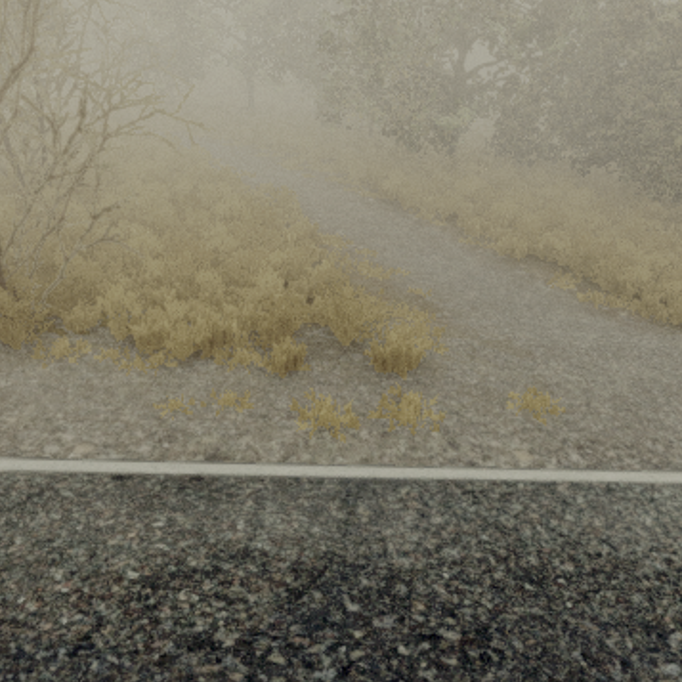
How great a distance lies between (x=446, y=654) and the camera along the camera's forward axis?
3.44 m

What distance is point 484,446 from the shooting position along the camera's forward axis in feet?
19.1

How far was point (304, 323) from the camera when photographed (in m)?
8.32

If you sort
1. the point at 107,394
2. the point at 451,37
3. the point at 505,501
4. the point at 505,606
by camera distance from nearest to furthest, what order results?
the point at 505,606, the point at 505,501, the point at 107,394, the point at 451,37

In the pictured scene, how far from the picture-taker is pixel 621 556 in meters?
4.33

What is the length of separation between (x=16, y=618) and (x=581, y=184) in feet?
65.7

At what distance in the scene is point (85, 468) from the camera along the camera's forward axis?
4.80 metres

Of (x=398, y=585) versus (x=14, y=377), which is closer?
(x=398, y=585)

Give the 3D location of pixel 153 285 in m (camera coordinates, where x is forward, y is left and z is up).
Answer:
(8.90, 2.72, 0.79)

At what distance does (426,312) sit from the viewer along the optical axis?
9.24 meters

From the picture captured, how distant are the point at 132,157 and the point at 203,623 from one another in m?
16.0

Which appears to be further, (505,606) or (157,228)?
(157,228)

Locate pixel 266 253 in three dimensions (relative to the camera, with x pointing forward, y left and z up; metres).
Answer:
(10.46, 1.27, 1.48)

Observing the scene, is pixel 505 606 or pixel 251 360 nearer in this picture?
pixel 505 606

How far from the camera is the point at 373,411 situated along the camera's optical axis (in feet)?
20.0

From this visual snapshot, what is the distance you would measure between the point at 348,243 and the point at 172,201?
13.7 ft

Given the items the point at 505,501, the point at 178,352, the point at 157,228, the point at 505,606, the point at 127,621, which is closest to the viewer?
the point at 127,621

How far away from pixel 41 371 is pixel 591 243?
32.4ft

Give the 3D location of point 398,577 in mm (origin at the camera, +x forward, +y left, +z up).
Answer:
(3956, -375, -1555)

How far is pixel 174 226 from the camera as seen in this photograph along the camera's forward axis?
37.8ft

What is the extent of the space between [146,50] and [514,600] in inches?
1119

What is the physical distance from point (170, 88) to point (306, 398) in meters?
26.1

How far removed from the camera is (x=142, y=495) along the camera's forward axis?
14.9 ft
